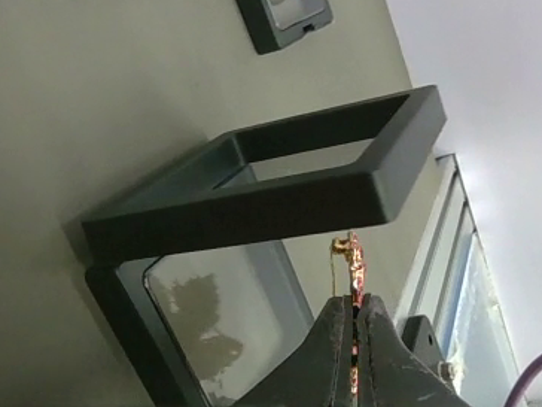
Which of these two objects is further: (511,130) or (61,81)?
(511,130)

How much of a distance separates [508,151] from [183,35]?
13.66 inches

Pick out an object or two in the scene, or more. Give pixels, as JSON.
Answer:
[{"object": "brooch", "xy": [350, 258]}]

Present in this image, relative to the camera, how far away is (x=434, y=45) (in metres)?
0.43

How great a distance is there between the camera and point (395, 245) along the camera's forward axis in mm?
323

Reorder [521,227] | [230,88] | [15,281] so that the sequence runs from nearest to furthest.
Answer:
[15,281], [230,88], [521,227]

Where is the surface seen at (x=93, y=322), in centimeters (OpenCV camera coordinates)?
(-4.0, 2.7, 13.6)

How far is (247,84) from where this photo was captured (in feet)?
0.71

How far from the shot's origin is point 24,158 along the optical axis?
13.0 cm

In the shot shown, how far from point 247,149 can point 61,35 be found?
0.191 ft

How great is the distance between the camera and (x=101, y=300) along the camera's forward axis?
0.449ft

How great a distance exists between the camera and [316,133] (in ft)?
0.54

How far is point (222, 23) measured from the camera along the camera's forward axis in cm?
21.1

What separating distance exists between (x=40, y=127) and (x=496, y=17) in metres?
0.37

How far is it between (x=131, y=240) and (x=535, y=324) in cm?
51.2

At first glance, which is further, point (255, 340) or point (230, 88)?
point (230, 88)

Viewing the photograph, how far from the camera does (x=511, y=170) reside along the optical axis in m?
0.47

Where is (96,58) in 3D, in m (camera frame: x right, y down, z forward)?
(-0.043, -0.036, 0.155)
